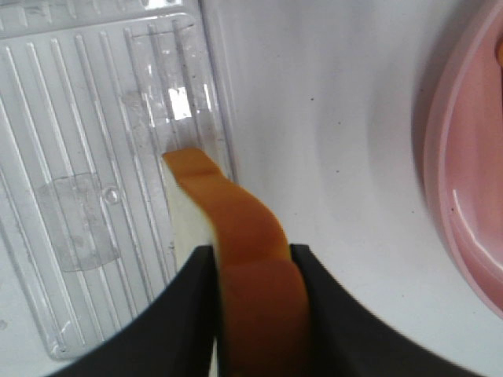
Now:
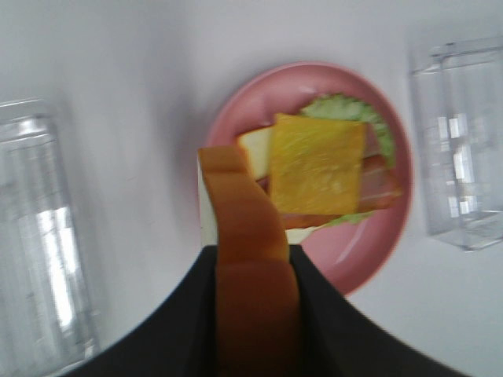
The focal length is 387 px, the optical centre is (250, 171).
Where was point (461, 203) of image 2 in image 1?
out of view
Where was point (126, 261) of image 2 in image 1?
[287, 221]
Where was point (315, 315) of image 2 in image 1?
on the gripper
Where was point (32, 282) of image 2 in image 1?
[164, 232]
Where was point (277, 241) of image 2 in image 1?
on the gripper
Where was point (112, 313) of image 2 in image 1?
hidden
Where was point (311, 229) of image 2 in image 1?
out of view
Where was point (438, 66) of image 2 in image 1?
out of view
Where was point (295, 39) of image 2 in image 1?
out of view
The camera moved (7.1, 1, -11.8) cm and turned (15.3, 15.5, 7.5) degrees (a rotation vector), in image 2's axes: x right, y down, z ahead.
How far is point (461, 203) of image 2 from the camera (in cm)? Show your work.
Same point in image 1: out of view, so can't triangulate
Depth by eye ≈ 42.7 cm
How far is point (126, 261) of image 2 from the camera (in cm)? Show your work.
Same point in image 1: (287, 221)
Lens distortion: small
Corrected for the turn = (287, 221) rotated by (-15.3, -15.5, -7.5) degrees = (194, 335)
Parallax in y = 335 - 261 = 74 px
Pixels from centre = 335 - 171 = 164 px
Depth = (focal length * move down - pixels from centre * move ahead) / parallax = (387 * 1 - 164 * (-11.8)) / 74 = (387 - (-1935.2)) / 74 = 2322.2 / 74 = 31.4 cm
